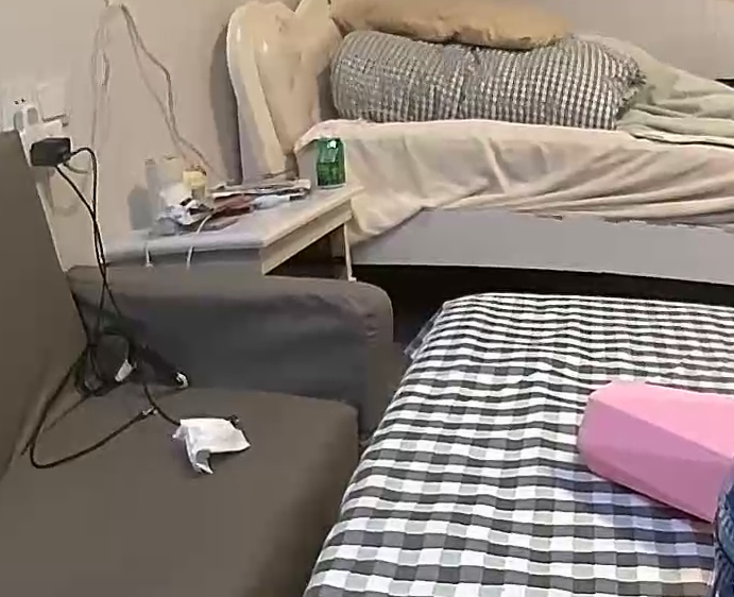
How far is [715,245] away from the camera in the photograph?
134.6 cm

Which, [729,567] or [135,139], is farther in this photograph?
[135,139]

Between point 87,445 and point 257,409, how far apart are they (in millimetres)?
249

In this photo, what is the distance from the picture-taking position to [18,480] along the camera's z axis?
775 mm

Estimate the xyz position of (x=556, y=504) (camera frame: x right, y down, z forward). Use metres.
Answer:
(0.094, 0.102, 0.306)

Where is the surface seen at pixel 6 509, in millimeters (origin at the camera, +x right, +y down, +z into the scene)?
(-474, 227, 717)

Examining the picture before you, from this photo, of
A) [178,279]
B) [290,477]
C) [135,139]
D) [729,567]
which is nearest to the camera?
[729,567]

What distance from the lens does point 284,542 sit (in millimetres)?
654

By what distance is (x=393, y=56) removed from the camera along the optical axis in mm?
1762

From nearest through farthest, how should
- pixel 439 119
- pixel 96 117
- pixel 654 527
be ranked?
1. pixel 654 527
2. pixel 96 117
3. pixel 439 119

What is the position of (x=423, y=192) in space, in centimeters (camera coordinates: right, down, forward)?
(12.8, -25.8, 158.3)

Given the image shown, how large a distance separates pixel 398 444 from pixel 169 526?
15.45 inches

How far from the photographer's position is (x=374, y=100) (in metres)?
1.734

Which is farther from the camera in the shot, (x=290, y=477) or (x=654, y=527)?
(x=290, y=477)

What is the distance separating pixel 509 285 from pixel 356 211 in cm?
43.1

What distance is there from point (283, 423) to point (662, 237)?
0.997 metres

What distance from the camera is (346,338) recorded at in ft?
2.869

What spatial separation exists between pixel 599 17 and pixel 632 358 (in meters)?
2.630

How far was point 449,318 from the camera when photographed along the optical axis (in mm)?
559

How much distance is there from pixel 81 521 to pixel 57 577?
9.3 cm

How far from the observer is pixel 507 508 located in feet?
1.012

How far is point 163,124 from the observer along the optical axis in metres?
1.415
